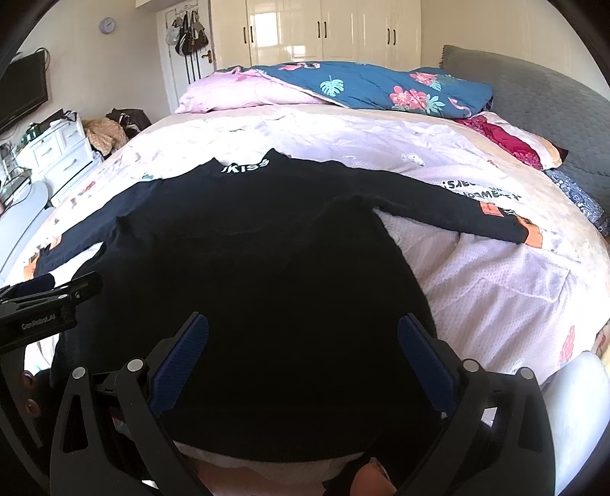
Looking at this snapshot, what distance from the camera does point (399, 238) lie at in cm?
25.8

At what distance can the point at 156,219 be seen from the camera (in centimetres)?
31.2

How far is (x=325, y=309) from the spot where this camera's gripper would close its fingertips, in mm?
65

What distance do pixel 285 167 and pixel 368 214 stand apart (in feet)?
0.640

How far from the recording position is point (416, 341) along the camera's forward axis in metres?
0.090

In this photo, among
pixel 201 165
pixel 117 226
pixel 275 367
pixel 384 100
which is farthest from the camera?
pixel 384 100

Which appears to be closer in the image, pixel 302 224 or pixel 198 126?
pixel 302 224

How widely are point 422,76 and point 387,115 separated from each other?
1.437ft

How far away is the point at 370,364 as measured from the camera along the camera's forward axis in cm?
15.3

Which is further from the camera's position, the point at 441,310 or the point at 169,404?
the point at 441,310

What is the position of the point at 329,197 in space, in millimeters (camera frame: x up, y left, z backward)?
(75, -37, -322)

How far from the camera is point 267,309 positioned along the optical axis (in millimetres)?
196

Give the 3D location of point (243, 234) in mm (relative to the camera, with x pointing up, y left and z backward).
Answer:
(20, 73, -276)

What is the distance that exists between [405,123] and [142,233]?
2.633 feet

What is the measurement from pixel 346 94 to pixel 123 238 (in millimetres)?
1046

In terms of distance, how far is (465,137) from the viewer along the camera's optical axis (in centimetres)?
53.6

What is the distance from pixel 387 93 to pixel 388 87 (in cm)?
3.3

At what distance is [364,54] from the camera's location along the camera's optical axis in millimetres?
1876

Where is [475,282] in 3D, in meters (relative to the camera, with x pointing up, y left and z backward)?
(-0.033, -0.180, -0.193)

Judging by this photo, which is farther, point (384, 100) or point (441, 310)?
point (384, 100)

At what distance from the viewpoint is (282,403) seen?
0.140 meters

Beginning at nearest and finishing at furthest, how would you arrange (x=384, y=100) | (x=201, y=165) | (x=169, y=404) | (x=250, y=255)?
(x=169, y=404) < (x=250, y=255) < (x=201, y=165) < (x=384, y=100)

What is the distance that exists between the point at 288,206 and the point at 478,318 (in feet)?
0.874

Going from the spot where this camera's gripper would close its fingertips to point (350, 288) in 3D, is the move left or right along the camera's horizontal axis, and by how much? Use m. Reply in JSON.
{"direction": "right", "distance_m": 0.041}

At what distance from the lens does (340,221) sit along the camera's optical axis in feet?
0.902

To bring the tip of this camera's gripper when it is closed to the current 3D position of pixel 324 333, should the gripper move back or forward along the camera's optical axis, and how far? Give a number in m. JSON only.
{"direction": "forward", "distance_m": 0.046}

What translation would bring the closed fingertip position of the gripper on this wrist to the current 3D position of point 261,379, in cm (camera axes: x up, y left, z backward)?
(-5.9, 3.2, -2.4)
